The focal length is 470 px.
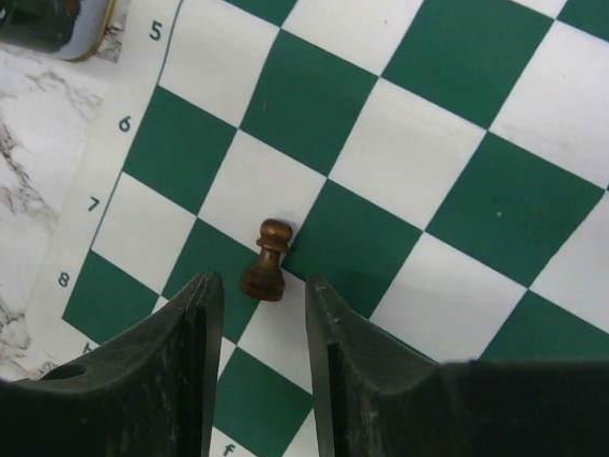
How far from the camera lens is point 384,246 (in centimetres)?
16.1

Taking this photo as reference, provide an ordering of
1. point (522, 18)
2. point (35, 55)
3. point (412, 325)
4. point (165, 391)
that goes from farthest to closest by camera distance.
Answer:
1. point (35, 55)
2. point (412, 325)
3. point (522, 18)
4. point (165, 391)

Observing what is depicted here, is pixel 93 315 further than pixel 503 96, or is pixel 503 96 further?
pixel 93 315

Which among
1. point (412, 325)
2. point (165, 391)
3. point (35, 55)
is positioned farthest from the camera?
point (35, 55)

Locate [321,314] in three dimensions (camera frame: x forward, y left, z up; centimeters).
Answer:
(10.7, -0.4, -2.0)

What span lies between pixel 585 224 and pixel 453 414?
0.446 feet

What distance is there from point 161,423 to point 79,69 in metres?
0.160

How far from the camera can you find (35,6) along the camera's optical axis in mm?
144

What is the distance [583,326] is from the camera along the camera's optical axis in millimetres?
149

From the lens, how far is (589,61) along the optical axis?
13.8 centimetres

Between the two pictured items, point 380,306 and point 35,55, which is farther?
point 35,55

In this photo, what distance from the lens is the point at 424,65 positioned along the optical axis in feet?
0.488

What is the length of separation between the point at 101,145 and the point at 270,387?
0.117 metres

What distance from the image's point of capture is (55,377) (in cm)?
6.8

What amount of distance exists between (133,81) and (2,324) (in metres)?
0.133

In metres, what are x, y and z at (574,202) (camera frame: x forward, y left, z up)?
(0.145, -0.082, 0.008)

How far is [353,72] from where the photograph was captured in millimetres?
154

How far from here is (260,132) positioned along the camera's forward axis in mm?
165

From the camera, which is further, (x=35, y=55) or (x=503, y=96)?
(x=35, y=55)

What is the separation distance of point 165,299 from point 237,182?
0.188 ft

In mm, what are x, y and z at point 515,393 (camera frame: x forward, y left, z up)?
(33, -15, -12)

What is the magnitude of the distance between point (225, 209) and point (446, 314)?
0.284 ft

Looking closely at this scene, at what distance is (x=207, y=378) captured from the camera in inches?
4.32
